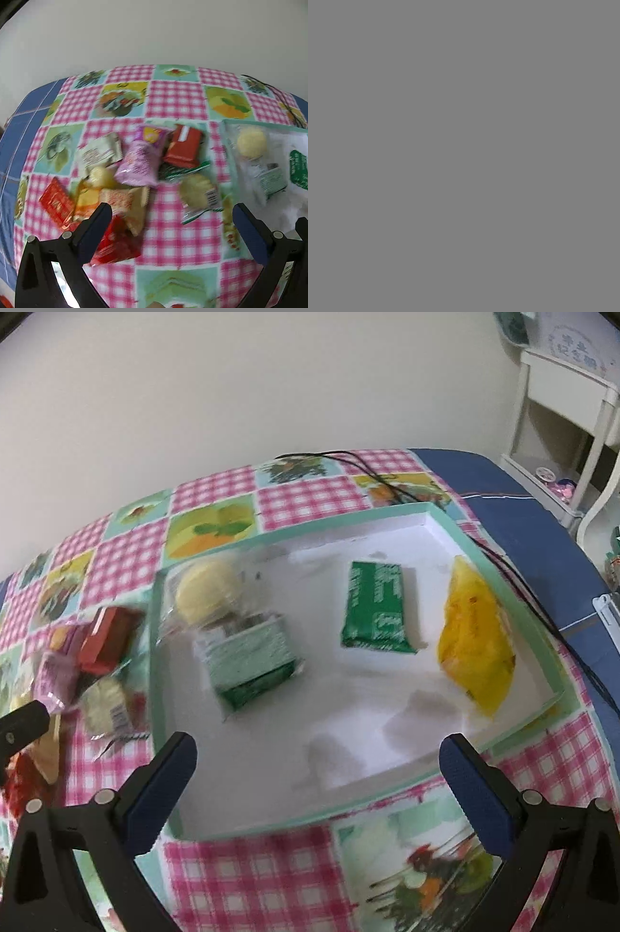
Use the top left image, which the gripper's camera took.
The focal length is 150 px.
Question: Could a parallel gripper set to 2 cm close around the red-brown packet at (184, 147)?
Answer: no

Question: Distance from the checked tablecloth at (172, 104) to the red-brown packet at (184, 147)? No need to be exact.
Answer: 12 cm

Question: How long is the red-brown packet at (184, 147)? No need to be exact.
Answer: 7 cm

